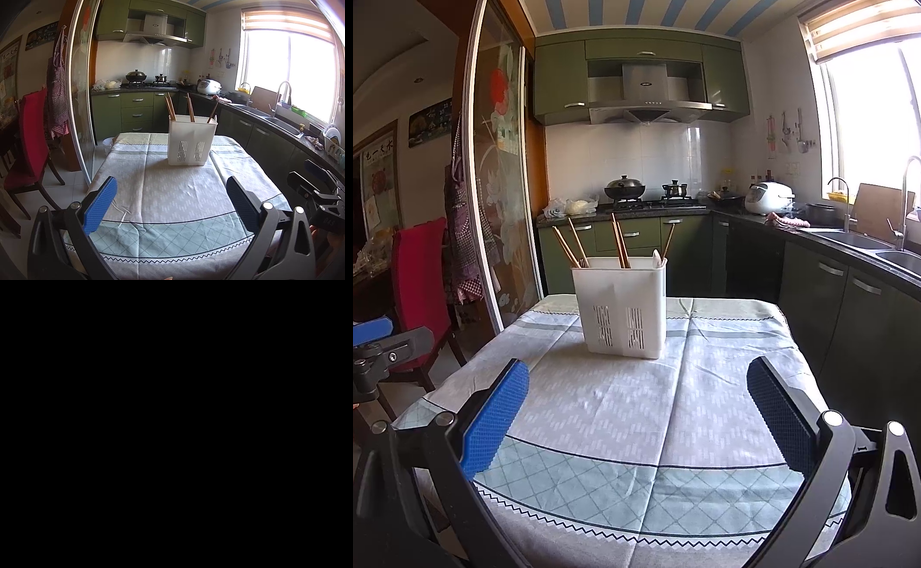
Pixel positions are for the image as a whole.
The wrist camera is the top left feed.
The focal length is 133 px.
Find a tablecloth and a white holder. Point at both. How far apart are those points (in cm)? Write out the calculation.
Tablecloth: at (172, 194), depth ~ 33.3 cm
White holder: at (192, 141), depth ~ 39.8 cm
Difference across the image ~ 15.2 cm
Depth difference = 39.8 - 33.3 = 6.5 cm
Distance = sqrt(difference across the image**2 + depth difference**2) = sqrt(15.2**2 + 6.5**2) = 16.5 cm
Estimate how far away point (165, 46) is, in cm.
195.0
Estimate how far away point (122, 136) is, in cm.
59.4
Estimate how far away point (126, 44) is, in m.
1.67
